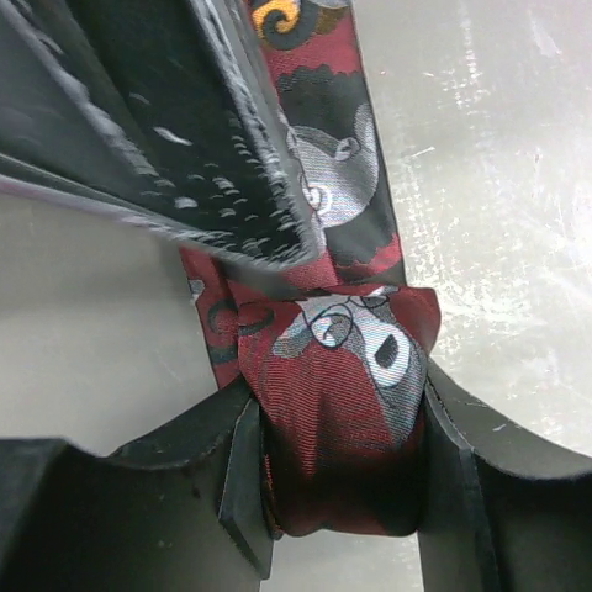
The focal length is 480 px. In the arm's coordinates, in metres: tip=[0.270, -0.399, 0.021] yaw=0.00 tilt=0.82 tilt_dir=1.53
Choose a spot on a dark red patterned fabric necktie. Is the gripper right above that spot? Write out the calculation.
Dark red patterned fabric necktie: pixel (329, 338)
Where the gripper would land: (346, 358)
Offset right in the image ≈ -0.005 m
Offset up in the image ≈ 0.013 m
Image right, in the arm's axes = (cos(yaw), sin(yaw)) = (cos(0.00), sin(0.00)) = (1.000, 0.000)
Image up, in the arm's axes = (-sin(yaw), cos(yaw)) = (0.000, 1.000)
Move = offset right × image right + offset up × image up = -0.005 × (1.000, 0.000) + 0.013 × (0.000, 1.000) = (-0.005, 0.013) m
Target = tip + move = (0.270, -0.399) + (-0.005, 0.013) = (0.265, -0.386) m
Distance to move = √((-0.005)² + 0.013²) = 0.014 m
Lined up (within 0.02 m)? 0.014 < 0.02, so yes
